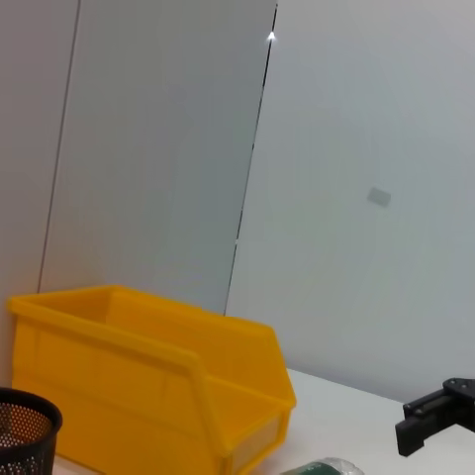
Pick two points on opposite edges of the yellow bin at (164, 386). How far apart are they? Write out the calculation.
Actual size ≈ 23.4 cm
Edge pixels: (13, 380), (289, 380)
Size in the image = 289 − 13 = 276 px
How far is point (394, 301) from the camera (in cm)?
82.3
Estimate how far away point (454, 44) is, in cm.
78.1
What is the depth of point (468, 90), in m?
0.78
